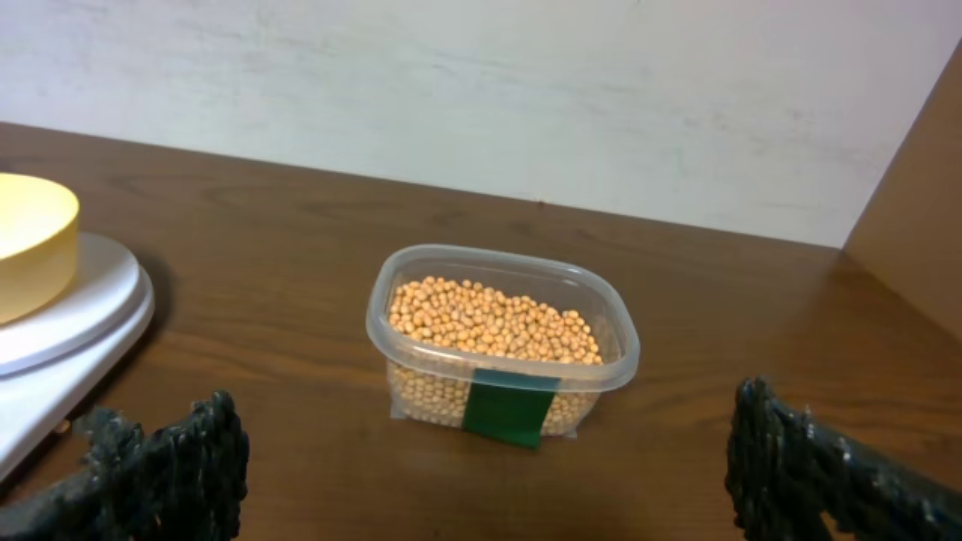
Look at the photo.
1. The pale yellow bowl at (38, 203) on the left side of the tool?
Yes
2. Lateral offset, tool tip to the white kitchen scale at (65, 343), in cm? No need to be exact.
Left: 22 cm
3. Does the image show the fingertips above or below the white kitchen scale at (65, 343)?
Below
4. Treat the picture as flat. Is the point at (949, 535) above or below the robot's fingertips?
Below
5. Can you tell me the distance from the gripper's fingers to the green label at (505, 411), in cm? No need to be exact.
Approximately 19 cm
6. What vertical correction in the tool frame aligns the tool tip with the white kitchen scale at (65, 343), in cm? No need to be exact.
Down: 8 cm
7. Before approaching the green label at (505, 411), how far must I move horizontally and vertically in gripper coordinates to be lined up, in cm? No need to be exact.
Right: 2 cm / down: 12 cm
